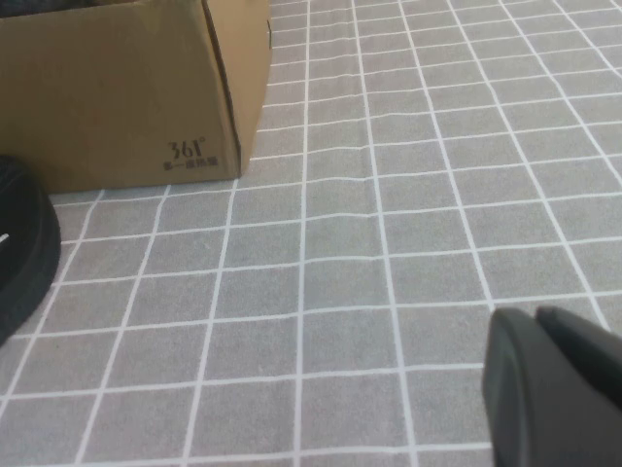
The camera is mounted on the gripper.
Q1. What distance is the point at x=425, y=431 from the camera at? Give it in millimetres. Digits only.
A1. 244

Q2. Depth estimate for the point at x=38, y=436, please. Give it in millimetres. Digits only.
A2. 267

Q3. In three-dimensional space, how far apart are the point at x=186, y=406 and the point at x=572, y=429? Give it in millimetres. Digits only.
A3. 220

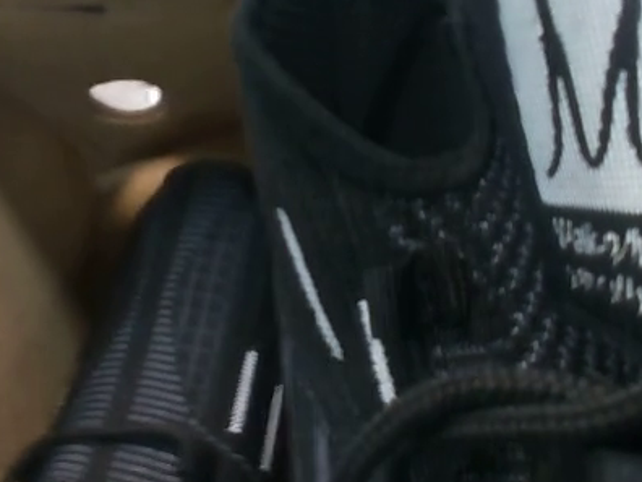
Q4. What distance is the point at x=231, y=111 from the camera at? Give it in millimetres. Digits only.
A4. 324

Q5. Depth estimate for the point at x=206, y=322, please. Give it in millimetres. Digits only.
A5. 276

Q6. In three-dimensional space, how far apart are the point at x=143, y=143 and the point at x=65, y=198? Give it in millimetres. Digits only.
A6. 34

